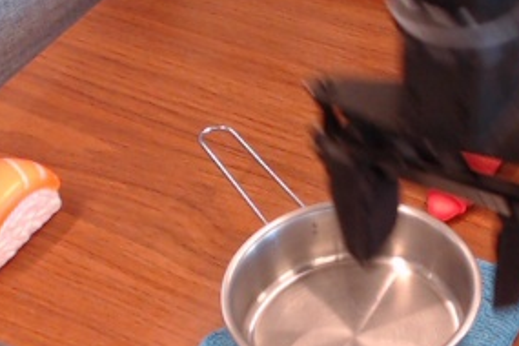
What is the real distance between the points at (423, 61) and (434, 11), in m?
0.019
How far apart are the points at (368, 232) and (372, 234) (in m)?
0.004
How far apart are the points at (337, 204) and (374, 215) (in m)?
0.014
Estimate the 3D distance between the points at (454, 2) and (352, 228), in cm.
10.4
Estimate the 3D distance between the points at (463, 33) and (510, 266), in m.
0.086
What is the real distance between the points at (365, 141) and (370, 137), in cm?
0.4
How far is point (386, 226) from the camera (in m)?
0.400
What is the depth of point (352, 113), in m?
0.368
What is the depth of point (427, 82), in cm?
32.9
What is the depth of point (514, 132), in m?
0.344
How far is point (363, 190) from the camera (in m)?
0.369
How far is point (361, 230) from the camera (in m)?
0.382
